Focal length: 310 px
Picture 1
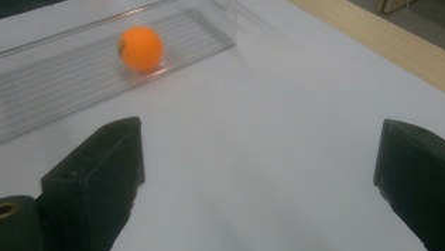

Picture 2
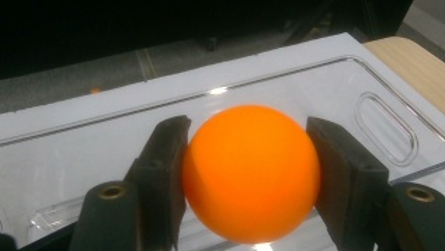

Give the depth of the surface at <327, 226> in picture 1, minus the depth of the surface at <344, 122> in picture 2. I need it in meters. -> -0.05 metres
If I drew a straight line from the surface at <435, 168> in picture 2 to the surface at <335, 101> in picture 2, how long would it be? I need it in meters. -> 0.10 metres
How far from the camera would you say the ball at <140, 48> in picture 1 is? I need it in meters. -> 0.26 metres
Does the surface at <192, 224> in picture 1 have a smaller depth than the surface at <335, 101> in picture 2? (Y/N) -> Y
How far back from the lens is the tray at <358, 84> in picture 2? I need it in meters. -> 0.23 metres
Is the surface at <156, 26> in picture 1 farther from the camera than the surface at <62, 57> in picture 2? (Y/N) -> N
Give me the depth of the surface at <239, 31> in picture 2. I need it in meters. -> 1.32 metres
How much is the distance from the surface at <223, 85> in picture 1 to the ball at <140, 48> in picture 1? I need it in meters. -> 0.08 metres
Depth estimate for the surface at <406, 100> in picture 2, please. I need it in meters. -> 0.19 metres
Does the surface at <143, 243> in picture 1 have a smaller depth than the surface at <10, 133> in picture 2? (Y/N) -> Y
